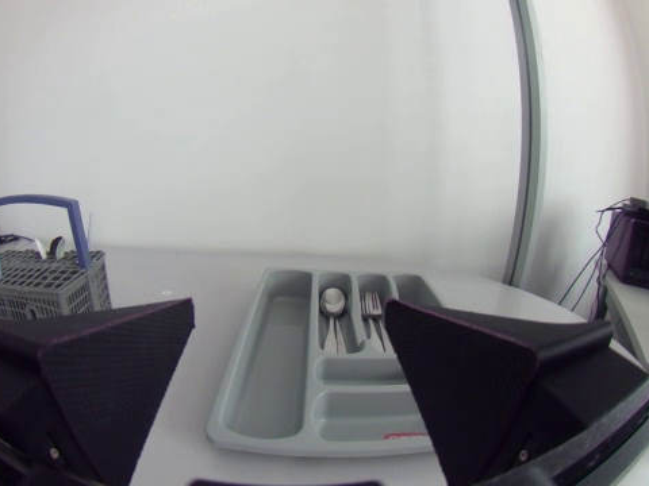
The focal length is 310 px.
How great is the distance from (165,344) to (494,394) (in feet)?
0.272

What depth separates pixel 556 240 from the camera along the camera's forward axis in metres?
0.903

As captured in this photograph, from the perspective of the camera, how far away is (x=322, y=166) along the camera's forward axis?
2.530ft

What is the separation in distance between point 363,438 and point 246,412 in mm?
120

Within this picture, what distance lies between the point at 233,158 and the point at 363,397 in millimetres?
654

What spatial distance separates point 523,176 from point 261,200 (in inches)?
26.08

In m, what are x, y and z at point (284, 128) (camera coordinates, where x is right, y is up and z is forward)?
(-0.097, 0.288, 0.735)

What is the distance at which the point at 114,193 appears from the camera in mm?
723

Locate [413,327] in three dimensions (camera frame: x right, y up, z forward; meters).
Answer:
(0.026, -0.024, 0.084)

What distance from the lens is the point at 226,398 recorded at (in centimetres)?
24.9

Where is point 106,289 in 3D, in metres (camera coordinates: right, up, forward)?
(-0.313, -0.073, 0.361)

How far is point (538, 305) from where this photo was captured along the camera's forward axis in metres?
0.532

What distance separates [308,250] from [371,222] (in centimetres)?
18.4

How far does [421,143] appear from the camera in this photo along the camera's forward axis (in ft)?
2.564

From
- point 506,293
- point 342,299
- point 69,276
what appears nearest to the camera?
point 69,276

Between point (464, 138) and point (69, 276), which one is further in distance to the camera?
point (464, 138)

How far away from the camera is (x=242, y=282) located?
61.0cm

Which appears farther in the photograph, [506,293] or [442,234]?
[442,234]

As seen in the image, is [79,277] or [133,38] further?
[133,38]

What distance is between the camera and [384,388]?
0.906 ft

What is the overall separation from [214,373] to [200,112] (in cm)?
64.4

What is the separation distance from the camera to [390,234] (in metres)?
0.840

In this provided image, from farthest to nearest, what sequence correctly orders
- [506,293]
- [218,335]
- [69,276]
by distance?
1. [506,293]
2. [218,335]
3. [69,276]
